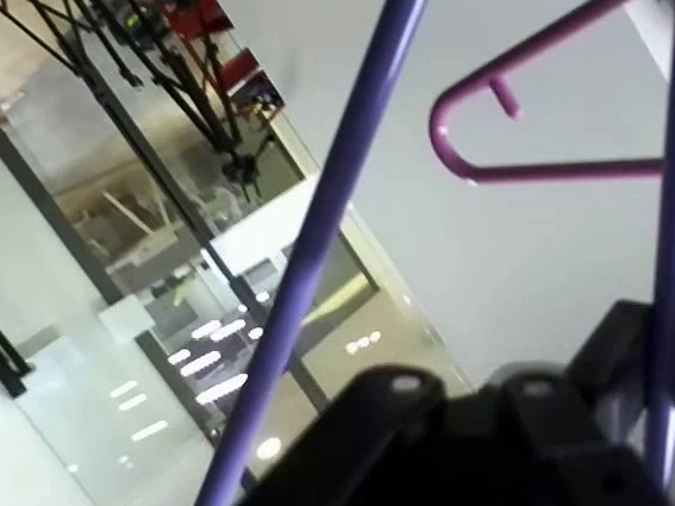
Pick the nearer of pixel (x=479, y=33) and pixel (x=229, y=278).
Pixel (x=479, y=33), it seems.

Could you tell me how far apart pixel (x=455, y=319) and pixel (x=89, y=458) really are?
I'd say 2.68 m.

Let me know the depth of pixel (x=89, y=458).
Its depth is about 4.68 m.

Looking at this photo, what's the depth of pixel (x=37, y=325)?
I'd say 4.75 m.

